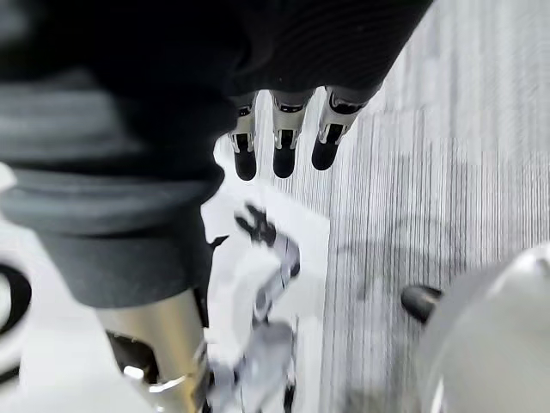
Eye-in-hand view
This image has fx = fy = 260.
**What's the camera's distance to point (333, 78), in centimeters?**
Close to 6.6 cm.

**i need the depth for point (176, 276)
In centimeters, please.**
I'd say 6.5 cm.

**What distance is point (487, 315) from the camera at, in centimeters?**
Approximately 24.3 cm.

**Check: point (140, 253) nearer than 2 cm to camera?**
nope

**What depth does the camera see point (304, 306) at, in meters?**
Approximately 0.446 m.

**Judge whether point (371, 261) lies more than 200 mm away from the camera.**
yep

